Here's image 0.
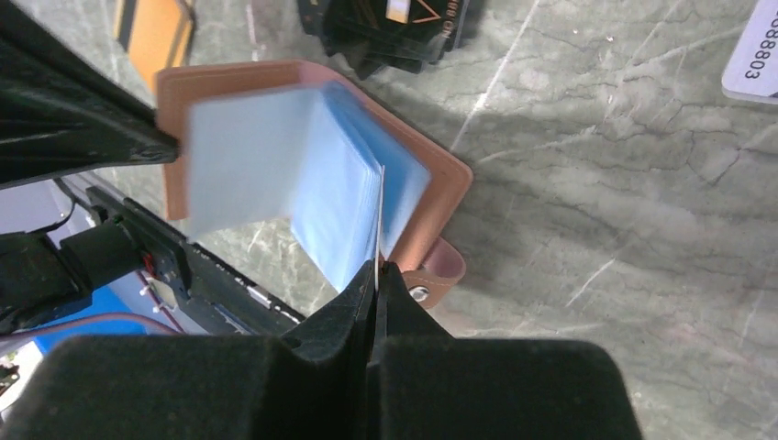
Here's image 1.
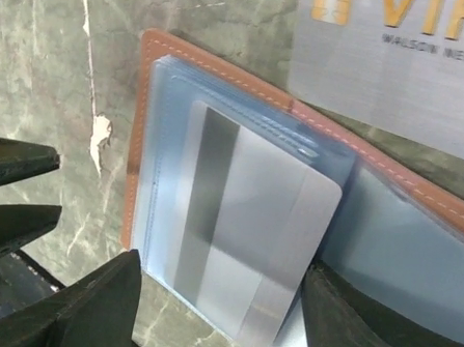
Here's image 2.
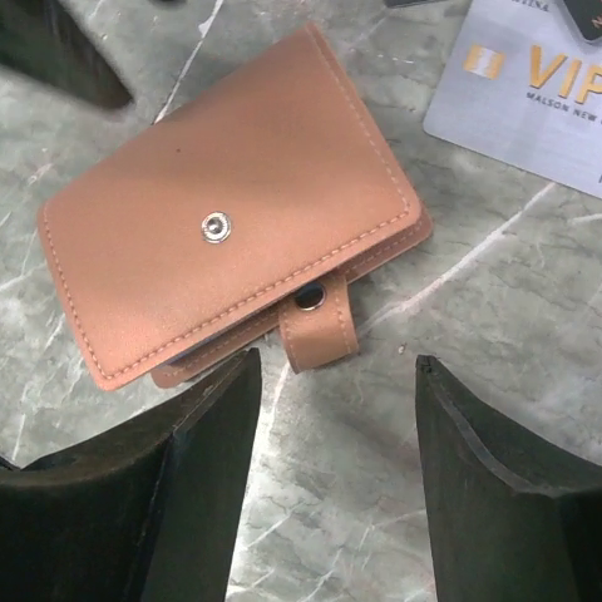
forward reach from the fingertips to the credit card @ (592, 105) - 0.071 m
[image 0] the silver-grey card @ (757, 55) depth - 0.096 m
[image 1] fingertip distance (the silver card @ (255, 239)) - 0.014 m
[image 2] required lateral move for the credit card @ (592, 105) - Right
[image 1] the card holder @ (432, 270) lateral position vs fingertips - Right 0.059 m
